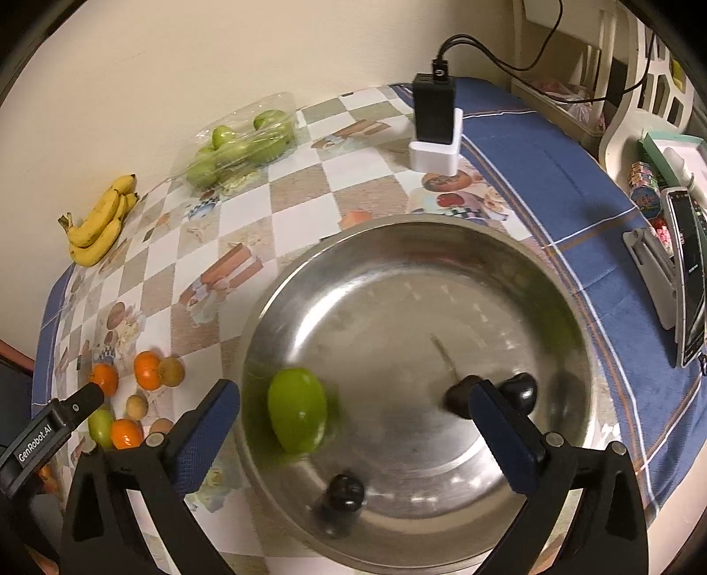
- Range to the spot at pixel (299, 221), in meters? Format: JSON
- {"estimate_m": 0.250}
- Is the gap between the camera and the steel bowl located at (541, 295) smaller than 0.2 meters? Format: JSON
- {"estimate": true}
- camera to the spot at pixel (521, 217) longer than camera to the spot at pixel (480, 350)? Format: JSON
- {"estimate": true}
- Which sits closer to the camera, the spot at pixel (563, 405) or the spot at pixel (396, 147), in this frame? Format: JSON
- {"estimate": "spot at pixel (563, 405)"}
